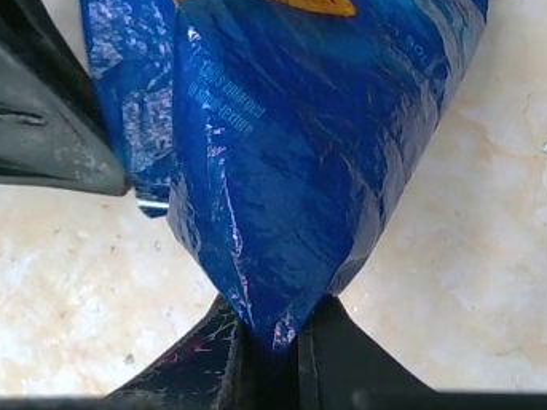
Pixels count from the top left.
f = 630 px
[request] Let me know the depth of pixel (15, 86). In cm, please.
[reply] 21.0 centimeters
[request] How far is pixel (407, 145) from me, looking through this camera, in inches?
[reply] 5.6 inches
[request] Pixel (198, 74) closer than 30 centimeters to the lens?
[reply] Yes
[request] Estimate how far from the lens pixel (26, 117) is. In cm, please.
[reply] 21.2 centimeters
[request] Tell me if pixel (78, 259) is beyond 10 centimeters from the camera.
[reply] Yes
